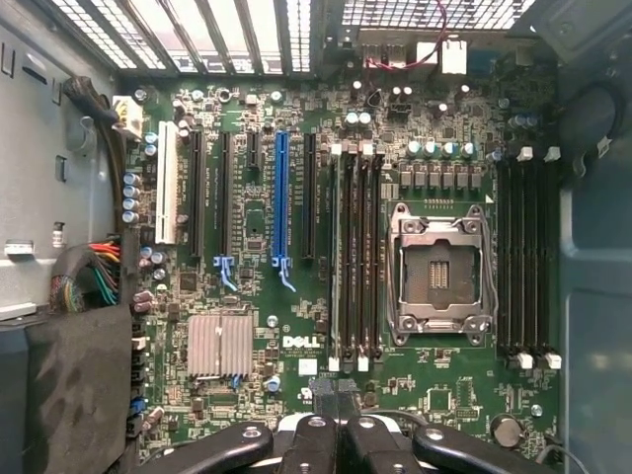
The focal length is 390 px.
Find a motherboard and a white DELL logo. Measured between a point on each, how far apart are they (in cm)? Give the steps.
Motherboard: at (326, 224), depth ≈ 28.9 cm
White DELL logo: at (310, 343), depth ≈ 28.6 cm
Gap in the image plane ≈ 8.8 cm
Depth gap = 28.9 - 28.6 = 0.3 cm
Straight-line distance = √(gap in the image plane² + depth gap²) = √(8.8² + 0.3²) = 8.8 cm
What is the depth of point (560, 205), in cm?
29.4
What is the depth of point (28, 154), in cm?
20.0
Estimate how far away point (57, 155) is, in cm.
22.4
